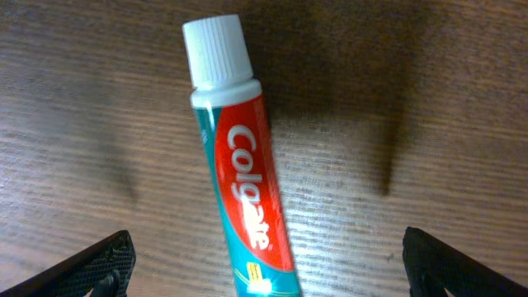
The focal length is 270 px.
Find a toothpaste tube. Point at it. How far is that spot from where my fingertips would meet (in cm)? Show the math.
Where the fingertips would meet: at (261, 245), depth ~ 9.5 cm
Toothpaste tube: at (226, 97), depth ~ 7.5 cm
Ahead = object depth - fingertip depth = 7.5 - 9.5 = -2.0 cm
Right of the fingertips ~ -1.0 cm
Down from the fingertips ~ -4.9 cm
Total distance = sqrt(ahead**2 + right**2 + down**2) = sqrt((-2.0)**2 + (-1.0)**2 + (-4.9)**2) = 5.4 cm
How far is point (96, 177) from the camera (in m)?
0.11
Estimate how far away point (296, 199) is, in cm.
11.0
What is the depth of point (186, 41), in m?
0.08
